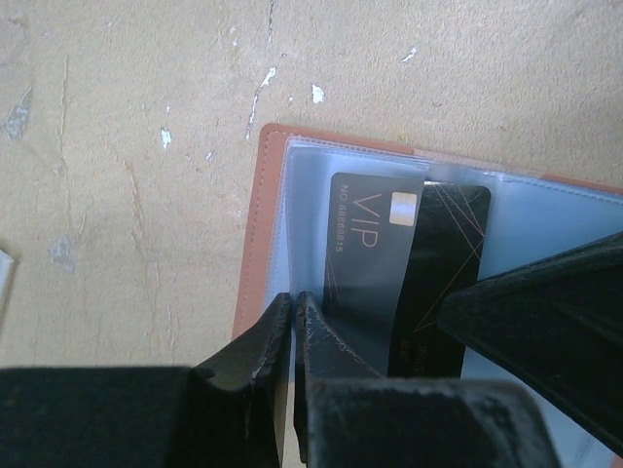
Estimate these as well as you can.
Query: Pixel (155, 81) vs pixel (369, 286): how much deeper into the scene is the first?
(1) 14mm
(2) 27mm
Result: (2)
Query: Pixel (206, 179) vs pixel (315, 337): how much deeper into the scene is the first?
(1) 25mm
(2) 41mm
(3) 114mm
(4) 69mm
Result: (4)
Query: Pixel (383, 108) vs pixel (491, 325): how much deeper into the scene is the first?
(1) 52mm
(2) 31mm
Result: (2)
Query: Find the depth of pixel (281, 333).
(1) 28mm
(2) 185mm
(3) 53mm
(4) 99mm
Result: (4)
Query: Work out how far pixel (206, 179) is from pixel (383, 108).
(1) 42mm
(2) 80mm
Result: (2)
Query: how far is it pixel (369, 286) to pixel (315, 337)
(1) 75mm
(2) 29mm
(3) 18mm
(4) 46mm
Result: (4)
Query: If you measured straight from pixel (281, 333) to pixel (491, 325) with a ruler, what would you get?
(1) 22mm
(2) 36mm
(3) 62mm
Result: (3)
